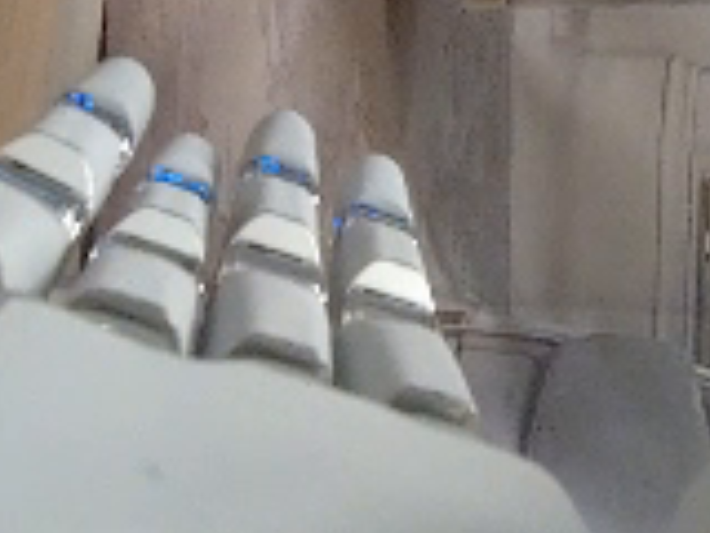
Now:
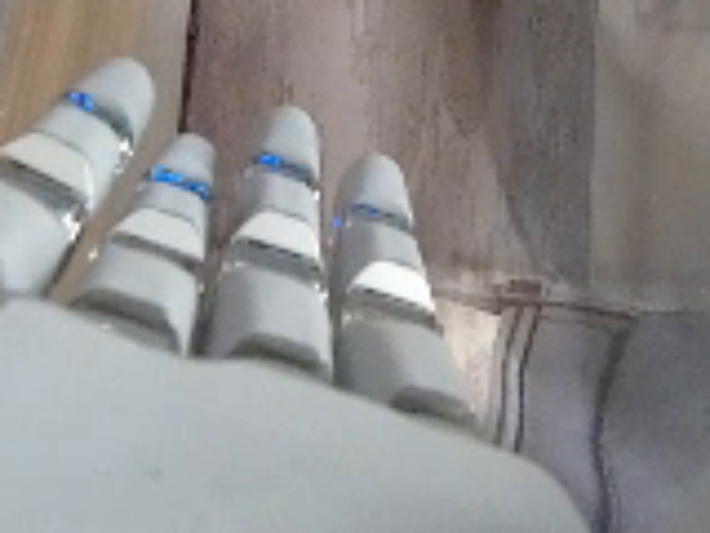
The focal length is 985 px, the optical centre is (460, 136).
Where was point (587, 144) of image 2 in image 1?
[505, 170]
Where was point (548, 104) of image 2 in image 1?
[464, 131]
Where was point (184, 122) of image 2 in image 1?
hidden
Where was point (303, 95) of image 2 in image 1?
[216, 129]
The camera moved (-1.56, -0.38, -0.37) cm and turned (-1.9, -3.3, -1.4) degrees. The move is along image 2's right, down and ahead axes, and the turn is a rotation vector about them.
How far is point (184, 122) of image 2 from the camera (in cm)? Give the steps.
Match in image 1: hidden, so can't triangulate
Depth by eye ≈ 57.1 cm
